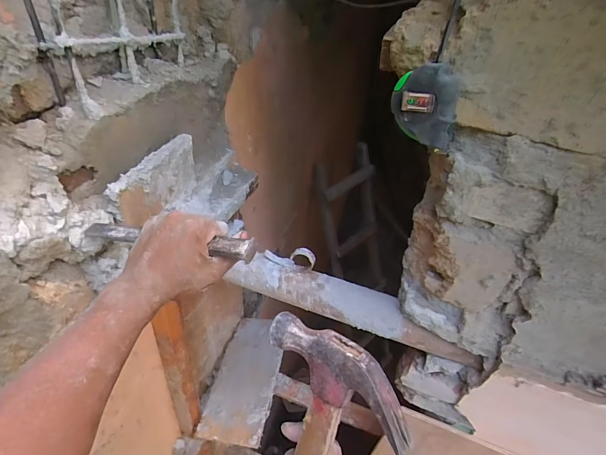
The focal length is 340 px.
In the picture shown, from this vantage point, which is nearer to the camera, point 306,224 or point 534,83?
point 534,83

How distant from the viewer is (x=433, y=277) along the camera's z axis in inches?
20.82

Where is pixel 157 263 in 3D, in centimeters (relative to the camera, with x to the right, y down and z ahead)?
(-14.9, 3.7, 34.8)

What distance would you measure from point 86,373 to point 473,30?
45.5cm

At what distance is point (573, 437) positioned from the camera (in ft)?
1.845

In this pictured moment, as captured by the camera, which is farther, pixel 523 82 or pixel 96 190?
pixel 96 190

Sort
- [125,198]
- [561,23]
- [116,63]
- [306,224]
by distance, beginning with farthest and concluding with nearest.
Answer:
[306,224] > [116,63] > [125,198] > [561,23]

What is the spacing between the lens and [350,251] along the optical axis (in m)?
2.375

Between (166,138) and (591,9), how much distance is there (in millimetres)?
596

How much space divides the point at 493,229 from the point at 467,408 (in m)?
0.379

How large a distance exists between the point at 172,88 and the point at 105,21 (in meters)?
0.140

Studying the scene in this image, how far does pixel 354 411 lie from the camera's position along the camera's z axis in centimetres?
89.7

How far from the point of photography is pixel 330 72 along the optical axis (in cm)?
149.9

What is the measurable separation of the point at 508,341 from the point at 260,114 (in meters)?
0.820

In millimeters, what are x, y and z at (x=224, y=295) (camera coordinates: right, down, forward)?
(-223, 193, 969)

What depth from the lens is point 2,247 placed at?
38.3 centimetres

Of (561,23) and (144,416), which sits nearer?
(561,23)

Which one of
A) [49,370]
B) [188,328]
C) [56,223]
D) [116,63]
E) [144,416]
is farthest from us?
[188,328]

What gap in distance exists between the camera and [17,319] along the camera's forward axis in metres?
0.419

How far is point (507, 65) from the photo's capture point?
34.1 centimetres

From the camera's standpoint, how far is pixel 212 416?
0.908 metres

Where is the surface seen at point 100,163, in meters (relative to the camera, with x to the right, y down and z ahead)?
(-0.304, -0.097, 0.512)

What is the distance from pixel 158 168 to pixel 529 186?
529 millimetres
